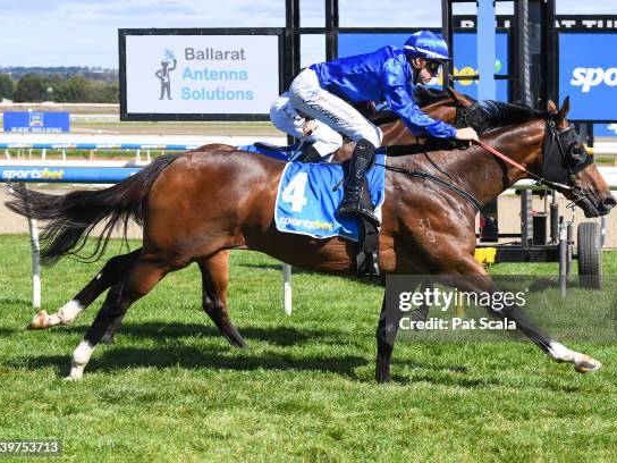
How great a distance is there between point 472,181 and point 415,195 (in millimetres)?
469

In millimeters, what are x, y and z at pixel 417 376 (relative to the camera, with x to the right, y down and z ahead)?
(612, 808, 12543)

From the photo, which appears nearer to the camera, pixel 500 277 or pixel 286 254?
pixel 286 254

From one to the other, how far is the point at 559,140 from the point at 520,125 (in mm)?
255

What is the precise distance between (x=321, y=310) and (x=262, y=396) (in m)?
5.80

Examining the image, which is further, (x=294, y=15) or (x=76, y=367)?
(x=294, y=15)

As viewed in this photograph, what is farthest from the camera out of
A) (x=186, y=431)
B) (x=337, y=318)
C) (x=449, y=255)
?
(x=337, y=318)

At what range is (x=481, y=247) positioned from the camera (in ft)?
54.7

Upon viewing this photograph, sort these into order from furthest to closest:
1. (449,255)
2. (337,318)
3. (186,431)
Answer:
(337,318)
(449,255)
(186,431)

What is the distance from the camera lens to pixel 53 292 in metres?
18.6

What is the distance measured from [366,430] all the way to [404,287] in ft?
8.76

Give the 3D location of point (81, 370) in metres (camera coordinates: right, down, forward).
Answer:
(-1.23, 0.75, 12.18)

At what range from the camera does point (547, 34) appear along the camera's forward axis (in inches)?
655

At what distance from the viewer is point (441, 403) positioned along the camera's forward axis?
36.3 feet

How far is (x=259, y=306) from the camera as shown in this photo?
685 inches

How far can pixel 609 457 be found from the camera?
9.28 meters

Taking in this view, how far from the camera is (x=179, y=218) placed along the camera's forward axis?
39.3 ft

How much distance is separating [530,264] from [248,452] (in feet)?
45.4

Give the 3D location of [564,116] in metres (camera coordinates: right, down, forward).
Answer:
(1.41, -0.63, 12.37)

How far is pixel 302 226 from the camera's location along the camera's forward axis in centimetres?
1181

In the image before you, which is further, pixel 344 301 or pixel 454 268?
pixel 344 301

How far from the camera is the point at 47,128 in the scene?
216ft

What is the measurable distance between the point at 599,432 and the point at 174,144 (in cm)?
1361
